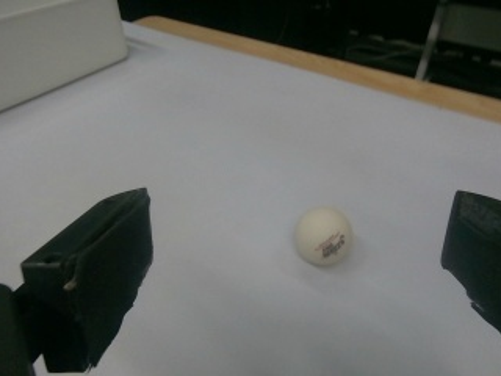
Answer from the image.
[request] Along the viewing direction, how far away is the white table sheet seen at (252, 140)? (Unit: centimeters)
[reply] 35.4 centimeters
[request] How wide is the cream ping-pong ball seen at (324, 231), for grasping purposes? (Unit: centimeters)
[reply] 3.7 centimeters
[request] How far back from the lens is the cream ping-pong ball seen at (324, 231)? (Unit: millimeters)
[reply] 222 millimeters
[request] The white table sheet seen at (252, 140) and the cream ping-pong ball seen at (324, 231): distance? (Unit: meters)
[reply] 0.161 meters
